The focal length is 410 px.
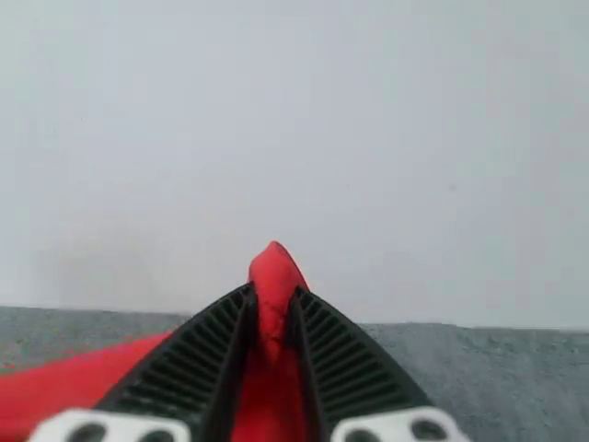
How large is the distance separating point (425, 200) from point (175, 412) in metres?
0.28

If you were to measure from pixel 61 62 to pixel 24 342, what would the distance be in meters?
0.23

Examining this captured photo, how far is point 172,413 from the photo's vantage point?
0.08 m

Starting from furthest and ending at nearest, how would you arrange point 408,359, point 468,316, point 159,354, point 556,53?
point 468,316, point 408,359, point 556,53, point 159,354

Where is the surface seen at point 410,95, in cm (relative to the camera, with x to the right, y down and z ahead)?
(7.5, -8.8, 28.9)

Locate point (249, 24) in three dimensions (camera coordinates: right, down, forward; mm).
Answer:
(-38, -138, 291)

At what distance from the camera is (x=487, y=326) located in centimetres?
34.7

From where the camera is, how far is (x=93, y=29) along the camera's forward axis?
12.16 inches

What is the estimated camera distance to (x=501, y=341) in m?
0.33

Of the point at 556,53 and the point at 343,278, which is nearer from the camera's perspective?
the point at 556,53

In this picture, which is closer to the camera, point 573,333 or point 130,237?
point 573,333

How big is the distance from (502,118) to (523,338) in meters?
0.17

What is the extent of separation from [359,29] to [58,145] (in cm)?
27.1

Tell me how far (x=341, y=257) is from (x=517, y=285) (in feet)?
0.49

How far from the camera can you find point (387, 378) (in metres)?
0.09

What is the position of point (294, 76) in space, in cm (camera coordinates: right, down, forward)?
(-0.6, -10.5, 30.0)

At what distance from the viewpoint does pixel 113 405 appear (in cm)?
7.8

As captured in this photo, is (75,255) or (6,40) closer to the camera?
(6,40)

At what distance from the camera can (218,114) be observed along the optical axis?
327 mm

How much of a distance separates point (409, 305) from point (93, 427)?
13.09 inches

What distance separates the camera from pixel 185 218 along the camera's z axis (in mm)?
374

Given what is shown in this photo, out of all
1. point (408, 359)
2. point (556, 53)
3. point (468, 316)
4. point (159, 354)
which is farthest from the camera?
point (468, 316)

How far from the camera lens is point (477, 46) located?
268 millimetres
